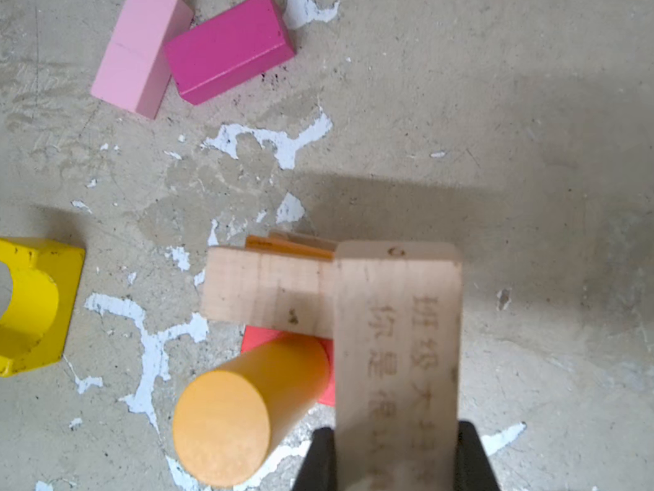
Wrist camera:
Question: First claim: the magenta block seen at 238,44 is closer to the camera than the orange cylinder seen at 246,401. Second claim: the orange cylinder seen at 246,401 is closer to the camera than the magenta block seen at 238,44. Which should be rejected, the second claim or the first claim?
(a) the first claim (b) the second claim
Answer: a

Question: First claim: the magenta block seen at 238,44 is closer to the camera than the orange cylinder seen at 246,401. Second claim: the orange cylinder seen at 246,401 is closer to the camera than the magenta block seen at 238,44. Which should be accepted, the second claim or the first claim?
(a) the first claim (b) the second claim
Answer: b

Question: If pixels are streamed from the bottom row upward, does the magenta block seen at 238,44 arrive before the orange cylinder seen at 246,401?
(a) no (b) yes
Answer: a

